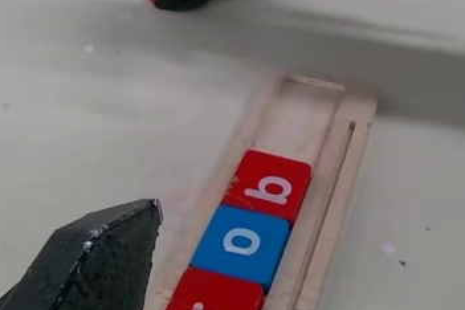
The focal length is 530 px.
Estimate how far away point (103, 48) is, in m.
0.285
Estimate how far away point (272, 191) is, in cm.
21.7
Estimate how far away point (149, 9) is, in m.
0.310
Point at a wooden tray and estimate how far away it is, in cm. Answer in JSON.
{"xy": [326, 145], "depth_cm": 24.2}
